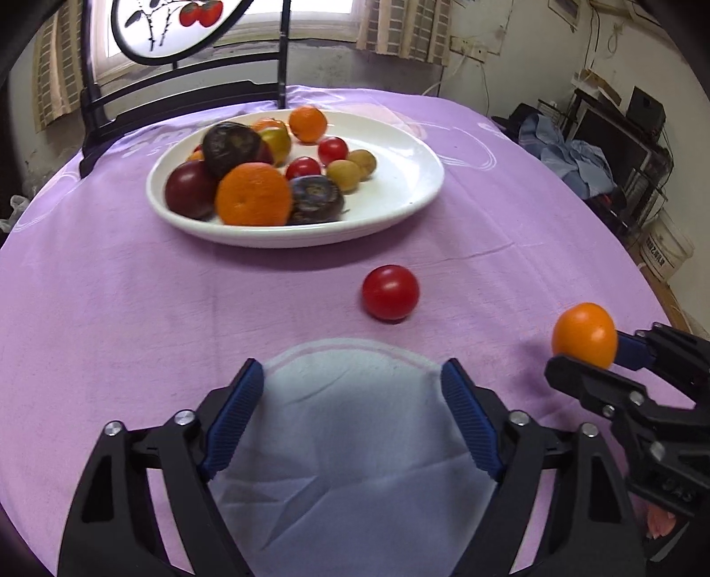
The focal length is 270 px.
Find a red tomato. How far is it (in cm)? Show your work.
Position in the image: (390, 289)
Endpoints: (362, 292), (419, 292)
Span in the image = 419 - 362 = 57 px
Physical span ~ 2.9 cm
Distance = focal length * physical span / span in the image = 270 * 2.9 / 57 = 13.7 cm
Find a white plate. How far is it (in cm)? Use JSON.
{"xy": [408, 179], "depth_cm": 22.7}
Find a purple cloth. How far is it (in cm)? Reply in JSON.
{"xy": [124, 315], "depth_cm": 12.5}
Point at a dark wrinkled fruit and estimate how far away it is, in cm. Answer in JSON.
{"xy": [319, 201], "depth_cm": 16.3}
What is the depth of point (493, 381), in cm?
12.9
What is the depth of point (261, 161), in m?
0.174
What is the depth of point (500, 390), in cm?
12.6
